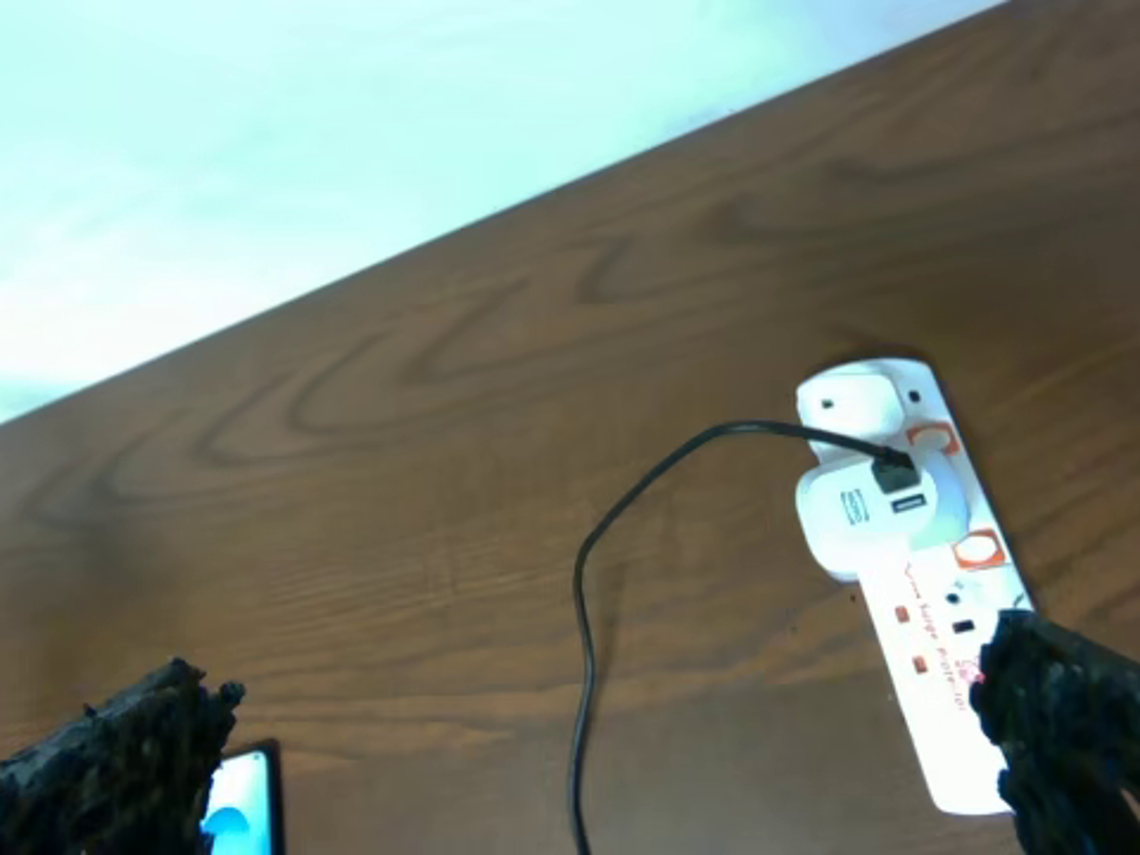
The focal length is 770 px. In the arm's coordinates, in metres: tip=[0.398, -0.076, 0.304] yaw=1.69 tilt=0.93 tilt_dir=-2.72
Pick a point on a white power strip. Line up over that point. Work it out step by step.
White power strip: pixel (925, 556)
Where the gripper would land: (823, 764)
Error right in the image: about 0.058 m
Error up in the image: about 0.085 m
Image right, in the arm's axes = (cos(yaw), sin(yaw)) = (cos(1.69), sin(1.69)) = (-0.119, 0.993)
Image up, in the arm's axes = (-sin(yaw), cos(yaw)) = (-0.993, -0.119)
Move = error right * image right + error up * image up = 0.058 * (-0.119, 0.993) + 0.085 * (-0.993, -0.119) = (-0.091, 0.047) m
Goal = tip + move = (0.398, -0.076) + (-0.091, 0.047) = (0.307, -0.029) m
Distance to move = sqrt((-0.091)^2 + 0.047^2) = 0.102 m
Lined up before moving (within 0.02 m)? 0.102 >= 0.02, so no
